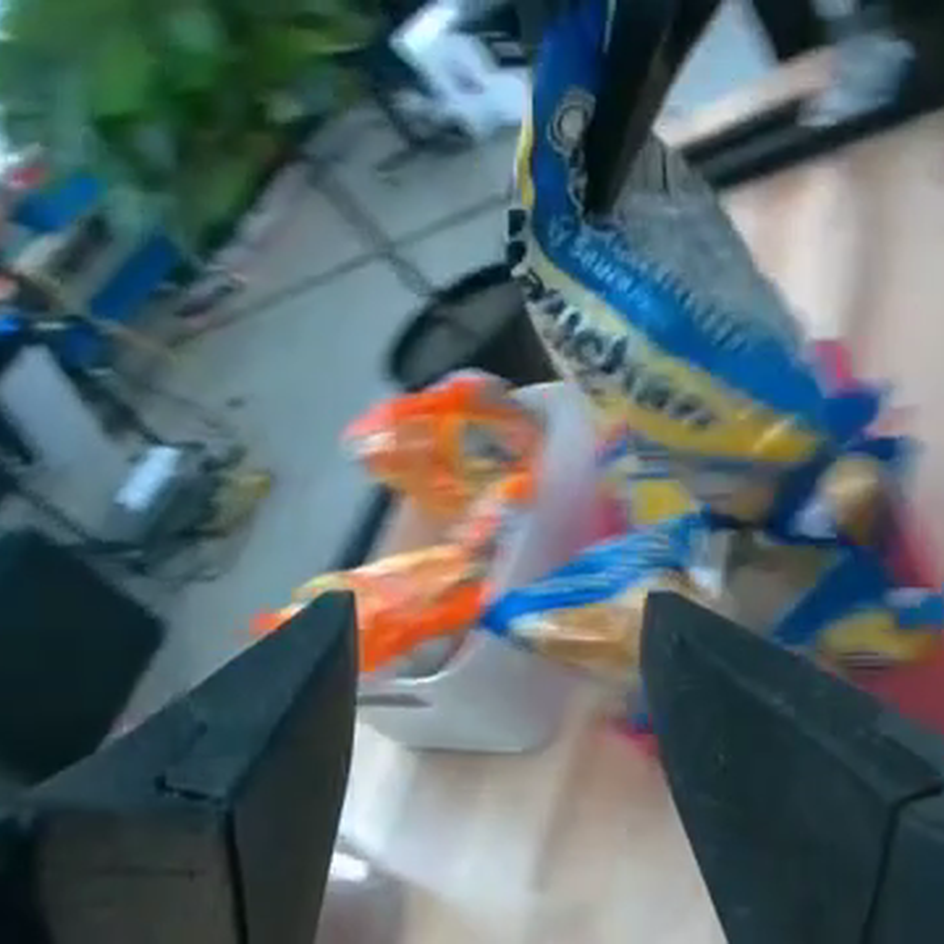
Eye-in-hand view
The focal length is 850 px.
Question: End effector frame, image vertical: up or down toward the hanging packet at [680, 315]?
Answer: up

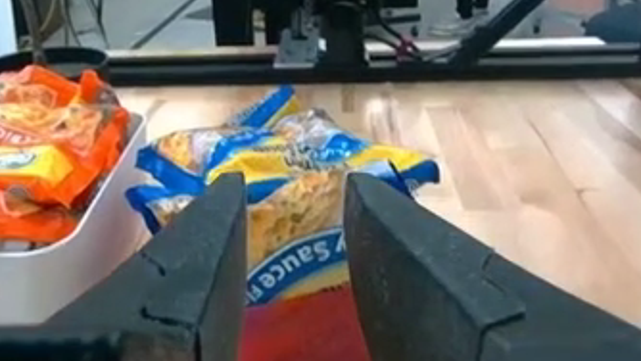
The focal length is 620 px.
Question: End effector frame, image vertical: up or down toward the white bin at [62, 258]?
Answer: down

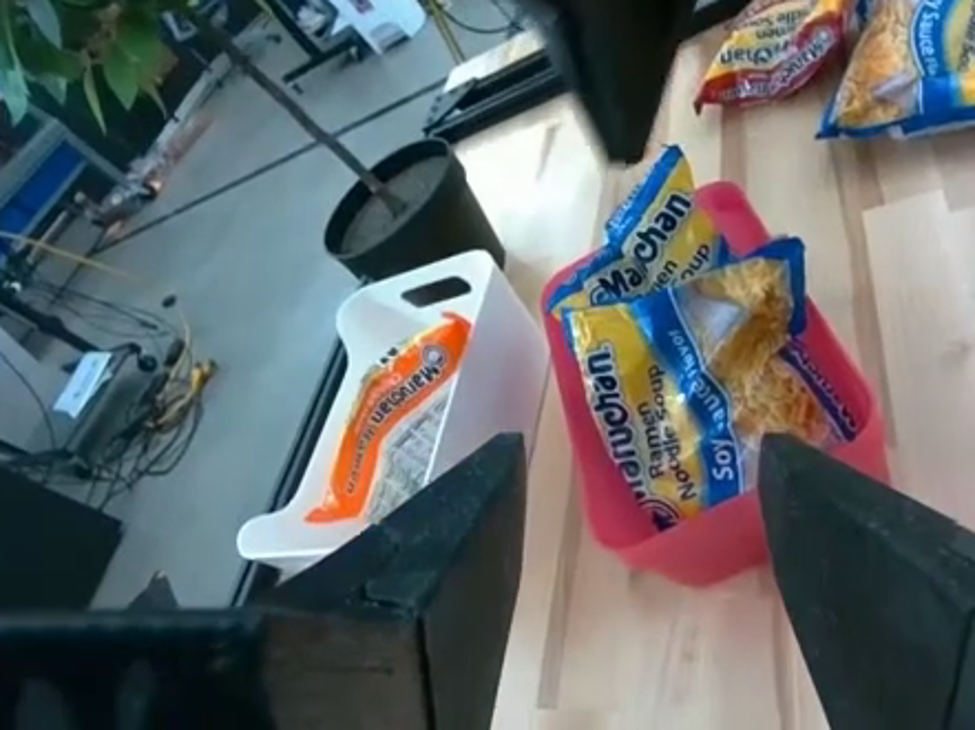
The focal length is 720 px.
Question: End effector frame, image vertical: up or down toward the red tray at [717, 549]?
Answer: down

